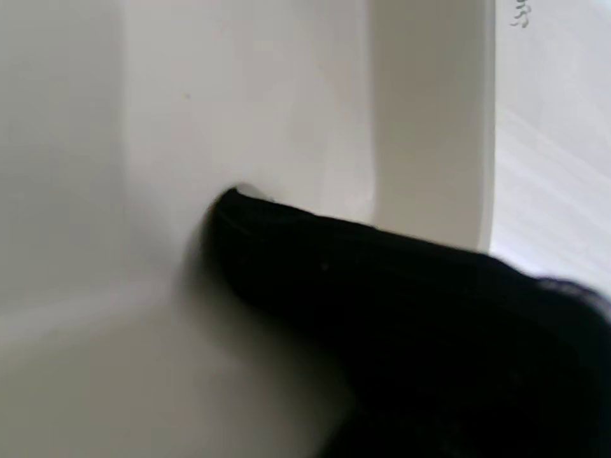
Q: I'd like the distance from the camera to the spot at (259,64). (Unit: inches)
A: Around 4.7 inches.
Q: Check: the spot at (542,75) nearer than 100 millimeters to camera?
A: No.
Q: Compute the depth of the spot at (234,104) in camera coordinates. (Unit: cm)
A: Around 11.4 centimeters.
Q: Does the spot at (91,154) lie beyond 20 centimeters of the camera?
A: No.
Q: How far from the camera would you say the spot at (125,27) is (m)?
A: Depth: 0.090 meters.
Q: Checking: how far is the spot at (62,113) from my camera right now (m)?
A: 0.081 meters or so.
